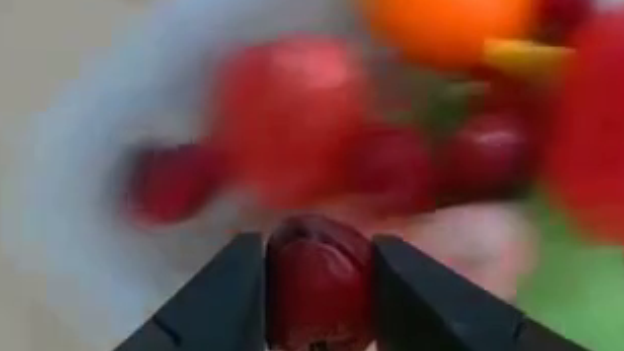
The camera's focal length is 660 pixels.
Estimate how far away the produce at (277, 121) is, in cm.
19.1
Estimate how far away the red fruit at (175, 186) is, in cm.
19.4
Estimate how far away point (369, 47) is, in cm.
22.0
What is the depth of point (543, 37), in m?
0.18
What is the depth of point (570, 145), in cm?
15.6
